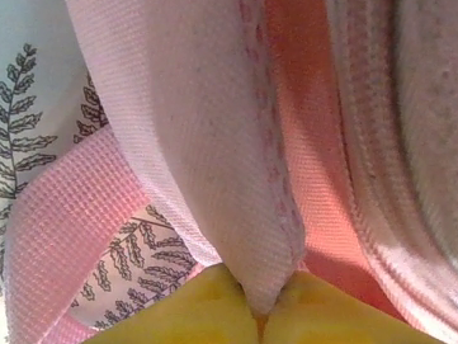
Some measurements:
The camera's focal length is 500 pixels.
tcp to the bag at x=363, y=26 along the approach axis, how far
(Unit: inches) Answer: 0.4 in
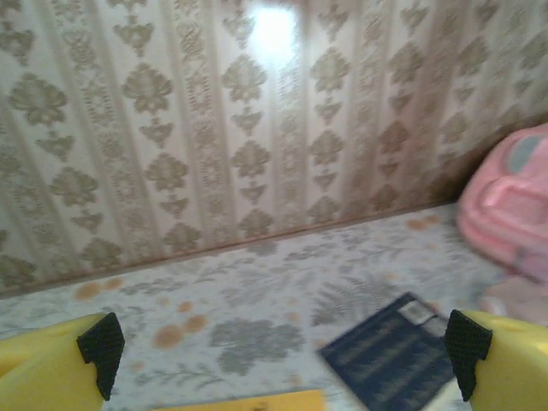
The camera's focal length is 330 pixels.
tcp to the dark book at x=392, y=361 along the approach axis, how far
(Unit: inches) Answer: 8.7 in
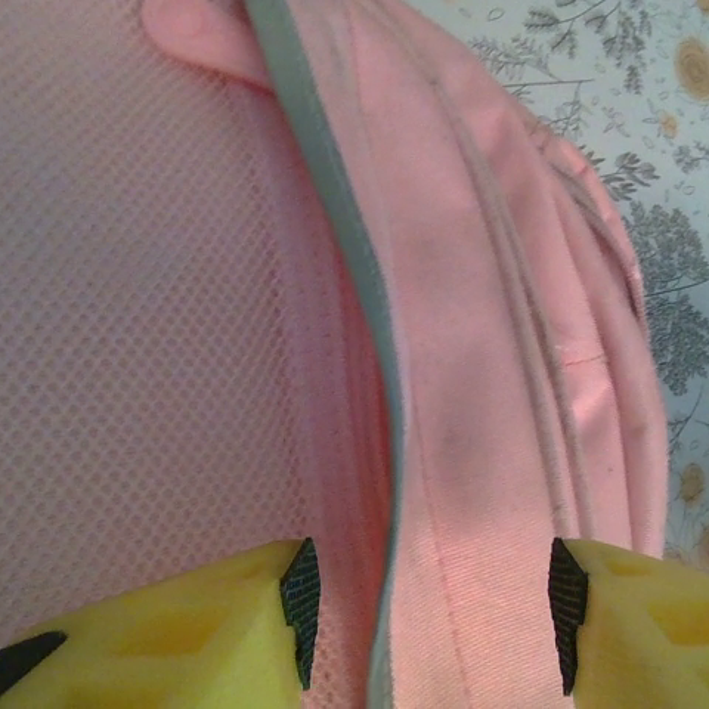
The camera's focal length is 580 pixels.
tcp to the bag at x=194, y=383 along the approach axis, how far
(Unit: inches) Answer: 0.7 in
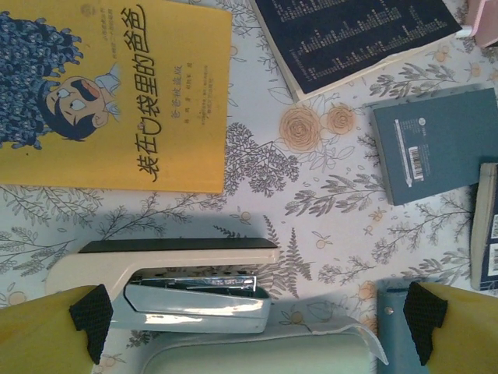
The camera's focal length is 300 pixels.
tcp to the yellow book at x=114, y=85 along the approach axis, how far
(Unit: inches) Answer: 6.3 in
